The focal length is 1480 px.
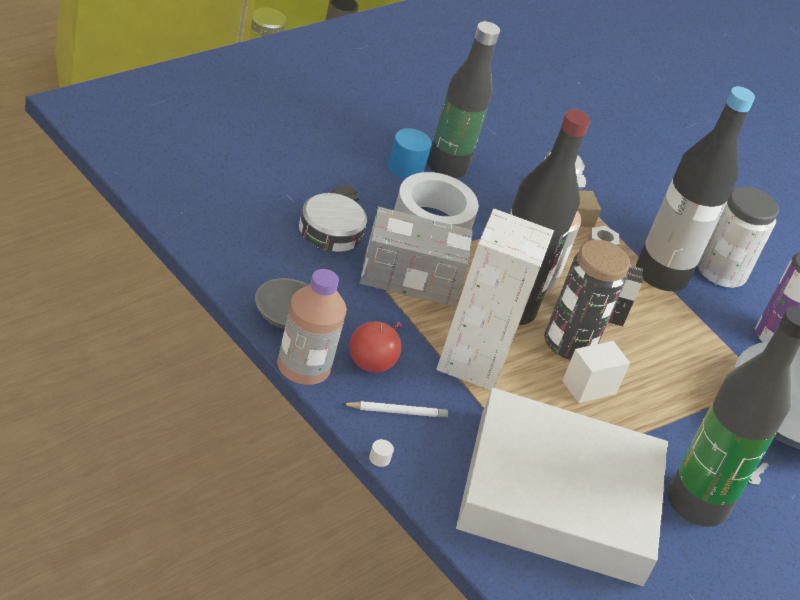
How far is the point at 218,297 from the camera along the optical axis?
1.80 metres

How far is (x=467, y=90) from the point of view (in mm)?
1990

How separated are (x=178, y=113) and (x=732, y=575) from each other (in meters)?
0.97

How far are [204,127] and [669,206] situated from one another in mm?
644

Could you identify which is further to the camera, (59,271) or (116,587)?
(59,271)

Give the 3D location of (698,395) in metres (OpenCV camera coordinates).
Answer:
(0.375, 0.120, 1.859)

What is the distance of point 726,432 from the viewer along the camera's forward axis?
160.8 centimetres

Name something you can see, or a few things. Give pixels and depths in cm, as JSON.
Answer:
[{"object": "plug", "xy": [346, 192], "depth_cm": 199.6}]

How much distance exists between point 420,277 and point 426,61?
0.56 meters

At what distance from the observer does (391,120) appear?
7.075 ft

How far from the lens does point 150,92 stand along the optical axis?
6.820 feet

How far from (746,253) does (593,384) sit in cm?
35.0

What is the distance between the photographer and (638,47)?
2.47 metres

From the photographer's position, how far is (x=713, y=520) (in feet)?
5.56

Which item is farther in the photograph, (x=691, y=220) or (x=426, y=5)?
(x=426, y=5)

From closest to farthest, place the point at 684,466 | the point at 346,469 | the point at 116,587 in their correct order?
the point at 684,466
the point at 116,587
the point at 346,469

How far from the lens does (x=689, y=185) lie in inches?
74.49

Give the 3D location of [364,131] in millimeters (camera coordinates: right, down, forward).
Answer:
(-51, -242, 2122)
